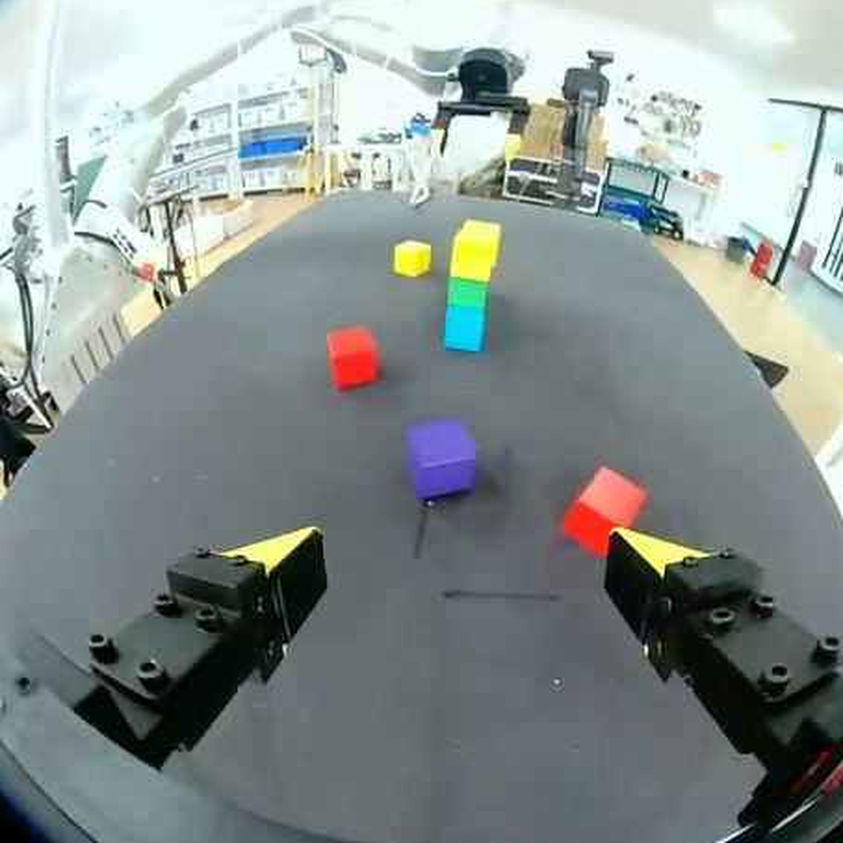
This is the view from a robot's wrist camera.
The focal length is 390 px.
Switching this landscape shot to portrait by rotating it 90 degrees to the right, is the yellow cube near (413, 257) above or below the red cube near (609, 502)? Above.
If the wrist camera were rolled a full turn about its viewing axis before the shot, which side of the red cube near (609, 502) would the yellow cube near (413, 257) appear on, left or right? Left.
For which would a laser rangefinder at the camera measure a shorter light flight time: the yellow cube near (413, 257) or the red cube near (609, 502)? The red cube.
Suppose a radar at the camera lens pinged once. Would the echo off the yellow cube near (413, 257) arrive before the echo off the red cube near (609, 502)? No.
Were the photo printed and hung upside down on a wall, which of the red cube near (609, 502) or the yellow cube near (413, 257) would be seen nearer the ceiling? The red cube.
